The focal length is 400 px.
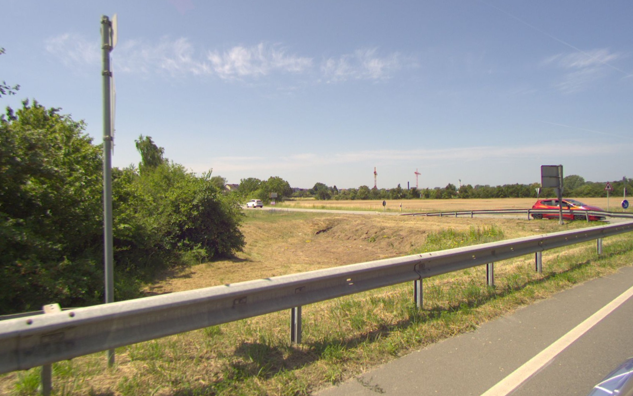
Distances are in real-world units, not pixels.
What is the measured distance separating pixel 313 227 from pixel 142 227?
24041 mm

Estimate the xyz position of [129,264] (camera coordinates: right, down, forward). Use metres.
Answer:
(-5.33, 1.81, 10.96)

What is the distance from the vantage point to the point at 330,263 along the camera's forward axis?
2260cm

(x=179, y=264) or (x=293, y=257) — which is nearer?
(x=179, y=264)

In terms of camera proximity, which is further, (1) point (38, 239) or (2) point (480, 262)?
(2) point (480, 262)

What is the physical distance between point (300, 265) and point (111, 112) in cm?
1945

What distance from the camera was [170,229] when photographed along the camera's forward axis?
14406mm

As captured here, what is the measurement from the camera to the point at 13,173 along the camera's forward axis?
22.9ft

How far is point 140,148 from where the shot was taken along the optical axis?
49654mm

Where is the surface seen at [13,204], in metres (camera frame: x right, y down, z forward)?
(-6.36, 0.14, 7.90)

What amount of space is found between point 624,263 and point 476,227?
15.6 meters

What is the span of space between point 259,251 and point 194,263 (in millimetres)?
12470

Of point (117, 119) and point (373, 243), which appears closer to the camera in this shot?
point (117, 119)

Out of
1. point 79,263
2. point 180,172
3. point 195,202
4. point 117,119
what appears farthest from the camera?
point 180,172

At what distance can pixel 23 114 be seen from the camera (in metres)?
21.4

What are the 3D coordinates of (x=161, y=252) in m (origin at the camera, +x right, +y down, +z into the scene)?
(-5.42, 1.83, 13.53)

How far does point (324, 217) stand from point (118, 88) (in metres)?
36.2

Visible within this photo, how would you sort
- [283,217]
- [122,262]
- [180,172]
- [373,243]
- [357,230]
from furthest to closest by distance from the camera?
[283,217] > [357,230] > [373,243] > [180,172] > [122,262]

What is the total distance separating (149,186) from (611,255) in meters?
14.6

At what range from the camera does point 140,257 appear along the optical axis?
38.3ft

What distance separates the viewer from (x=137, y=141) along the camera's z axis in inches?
1978

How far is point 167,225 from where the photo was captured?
14.4 meters

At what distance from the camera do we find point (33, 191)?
862cm
